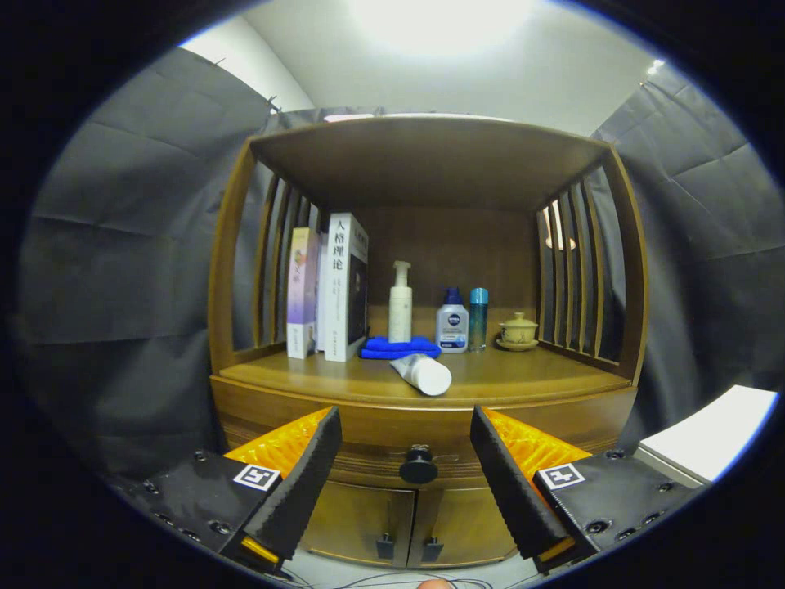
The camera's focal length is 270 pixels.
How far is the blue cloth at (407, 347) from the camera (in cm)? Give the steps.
Real span ≈ 12.6 cm
Edge pixels: (361, 348), (437, 347)
Span in pixels = √((437 - 361)² + (348 - 347)²) = 76 px
Depth = focal length × real span / span in pixels = 270 × 12.6 / 76 = 44.8 cm
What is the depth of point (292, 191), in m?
0.422
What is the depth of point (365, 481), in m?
0.236
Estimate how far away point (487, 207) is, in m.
0.591
